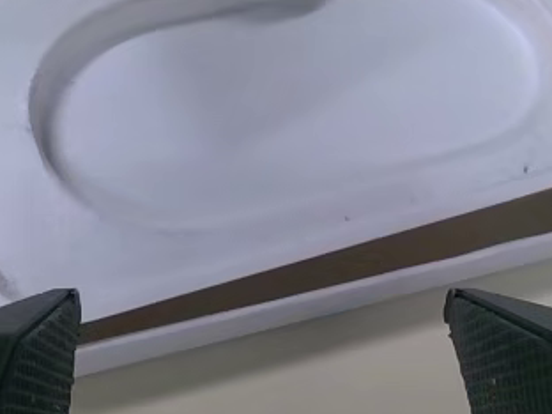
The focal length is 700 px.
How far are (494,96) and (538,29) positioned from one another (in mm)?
27

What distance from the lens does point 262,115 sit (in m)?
0.17

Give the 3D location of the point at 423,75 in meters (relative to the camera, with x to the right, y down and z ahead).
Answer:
(0.037, -0.033, 0.186)

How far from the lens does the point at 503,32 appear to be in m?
0.20

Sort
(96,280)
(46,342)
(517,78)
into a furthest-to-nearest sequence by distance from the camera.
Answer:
(517,78) → (96,280) → (46,342)

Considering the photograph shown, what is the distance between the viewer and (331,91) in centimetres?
17.7

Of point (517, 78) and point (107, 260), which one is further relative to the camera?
point (517, 78)

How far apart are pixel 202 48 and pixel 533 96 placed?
0.281ft

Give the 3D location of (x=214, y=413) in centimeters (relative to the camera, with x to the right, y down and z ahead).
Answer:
(-1.4, 4.6, 15.2)

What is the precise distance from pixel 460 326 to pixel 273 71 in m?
0.09

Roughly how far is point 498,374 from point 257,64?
0.11 meters

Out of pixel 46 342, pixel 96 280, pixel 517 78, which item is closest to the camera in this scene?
pixel 46 342

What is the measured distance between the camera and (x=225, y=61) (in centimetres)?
17.5

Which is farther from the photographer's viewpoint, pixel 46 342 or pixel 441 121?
pixel 441 121

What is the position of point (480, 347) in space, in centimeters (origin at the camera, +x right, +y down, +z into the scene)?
(2.7, 1.9, 9.6)

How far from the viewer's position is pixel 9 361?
0.07m

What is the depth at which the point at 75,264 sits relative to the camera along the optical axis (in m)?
0.14

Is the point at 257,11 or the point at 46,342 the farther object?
the point at 257,11

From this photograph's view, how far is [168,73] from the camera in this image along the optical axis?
0.559 ft

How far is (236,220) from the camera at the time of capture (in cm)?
15.3

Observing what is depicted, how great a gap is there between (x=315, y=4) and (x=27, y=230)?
99mm

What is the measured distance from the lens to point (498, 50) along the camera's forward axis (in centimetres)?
19.6

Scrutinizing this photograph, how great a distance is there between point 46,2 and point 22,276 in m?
0.07
